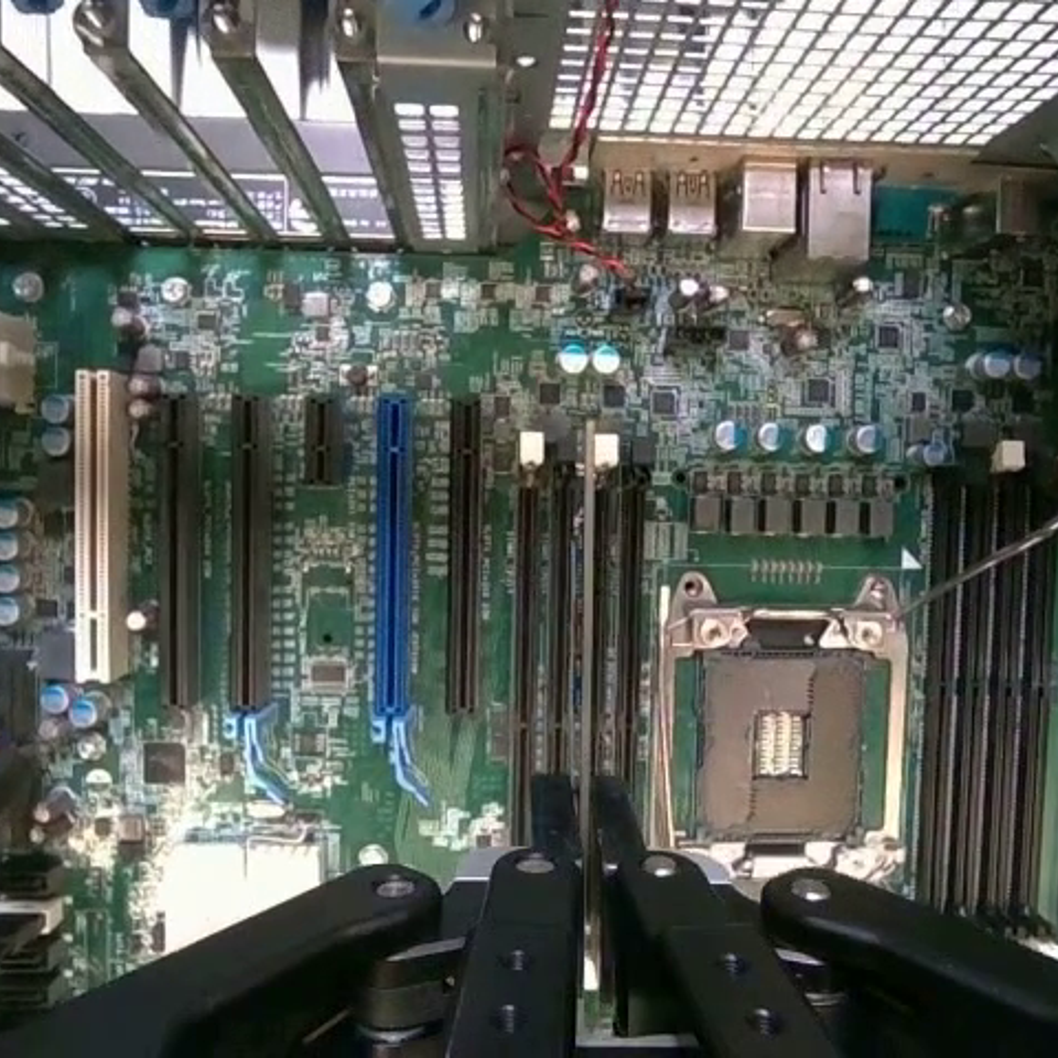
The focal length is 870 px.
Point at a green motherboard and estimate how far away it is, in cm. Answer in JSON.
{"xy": [781, 406], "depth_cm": 25.6}
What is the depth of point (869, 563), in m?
0.259
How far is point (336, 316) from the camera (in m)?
0.251
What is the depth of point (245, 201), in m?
0.213
